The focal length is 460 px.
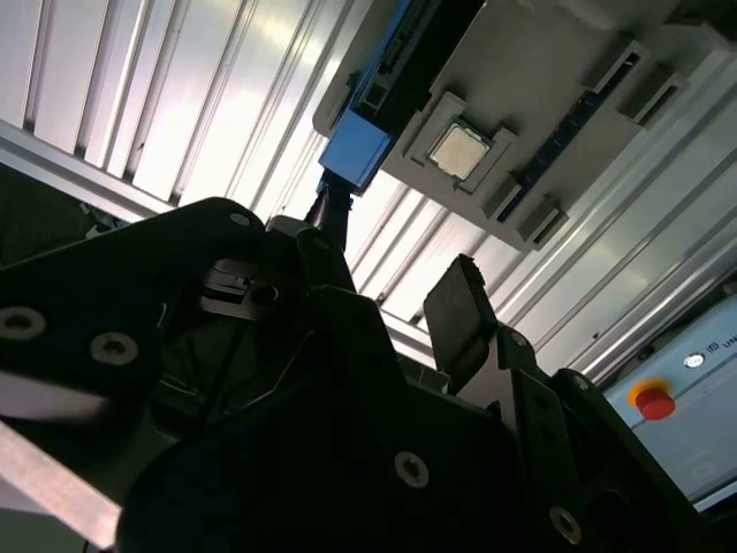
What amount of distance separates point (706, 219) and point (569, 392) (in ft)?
1.16

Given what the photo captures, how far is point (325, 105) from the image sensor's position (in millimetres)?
331

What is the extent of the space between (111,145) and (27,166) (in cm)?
7.6

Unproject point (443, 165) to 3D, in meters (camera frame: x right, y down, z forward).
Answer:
(0.057, -0.080, 0.337)

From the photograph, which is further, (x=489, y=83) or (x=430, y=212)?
(x=430, y=212)

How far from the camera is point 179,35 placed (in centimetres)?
31.8

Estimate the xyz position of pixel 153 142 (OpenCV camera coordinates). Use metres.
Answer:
(-0.168, -0.105, 0.360)

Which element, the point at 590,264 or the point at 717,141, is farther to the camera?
the point at 590,264

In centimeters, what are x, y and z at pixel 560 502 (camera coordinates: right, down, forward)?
(3.0, 3.5, 7.0)

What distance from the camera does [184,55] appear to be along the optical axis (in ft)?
1.07

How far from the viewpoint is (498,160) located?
1.106 feet

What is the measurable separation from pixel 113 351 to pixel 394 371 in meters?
0.04

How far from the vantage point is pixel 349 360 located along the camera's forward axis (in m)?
0.08

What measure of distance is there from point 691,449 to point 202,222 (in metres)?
0.56

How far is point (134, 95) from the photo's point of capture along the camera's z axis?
34.1 cm

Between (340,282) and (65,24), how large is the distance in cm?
34.7

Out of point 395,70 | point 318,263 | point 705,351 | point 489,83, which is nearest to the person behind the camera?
point 318,263

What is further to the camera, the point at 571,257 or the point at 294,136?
the point at 571,257

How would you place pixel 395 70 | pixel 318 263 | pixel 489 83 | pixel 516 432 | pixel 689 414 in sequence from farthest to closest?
pixel 689 414 > pixel 489 83 > pixel 395 70 > pixel 318 263 > pixel 516 432

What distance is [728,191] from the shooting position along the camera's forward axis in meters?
0.36

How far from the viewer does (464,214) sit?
1.213 ft

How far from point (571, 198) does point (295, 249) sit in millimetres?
313

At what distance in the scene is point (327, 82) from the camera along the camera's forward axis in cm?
33.1
